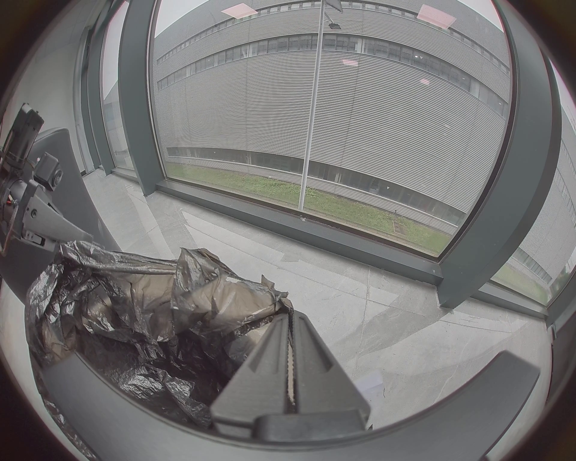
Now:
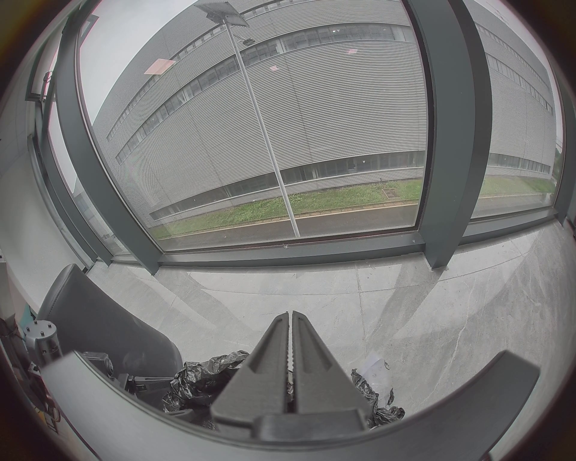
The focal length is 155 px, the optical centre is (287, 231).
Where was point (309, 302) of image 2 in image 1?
[308, 288]
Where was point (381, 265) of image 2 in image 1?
[394, 281]
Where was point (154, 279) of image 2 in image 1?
[144, 200]
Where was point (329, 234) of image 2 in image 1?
[353, 226]
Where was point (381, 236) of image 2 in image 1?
[404, 253]
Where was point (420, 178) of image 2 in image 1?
[465, 211]
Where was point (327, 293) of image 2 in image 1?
[332, 286]
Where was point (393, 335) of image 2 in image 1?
[388, 359]
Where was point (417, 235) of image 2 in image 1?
[438, 267]
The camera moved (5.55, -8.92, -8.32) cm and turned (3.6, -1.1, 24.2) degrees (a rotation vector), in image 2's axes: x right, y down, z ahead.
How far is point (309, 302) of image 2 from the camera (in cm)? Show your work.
Match in image 1: (308, 288)
Lens distortion: small
With the camera's turn undone = (308, 288) rotated by (-3.6, 1.1, -24.2) degrees = (336, 285)
Parallax in x = 336 − 309 = 27 px
Pixels from centre = 336 − 287 = 49 px
Depth = (focal length × move right − pixels from centre × move ahead) / parallax = (155 × 5.55 − 49 × (-8.32)) / 27 = (860.25 − (-407.68)) / 27 = 1267.93 / 27 = 47.0 cm
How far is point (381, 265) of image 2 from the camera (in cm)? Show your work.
Match in image 1: (394, 281)
Lens distortion: too large to triangulate
Depth by eye ≈ 48.1 cm
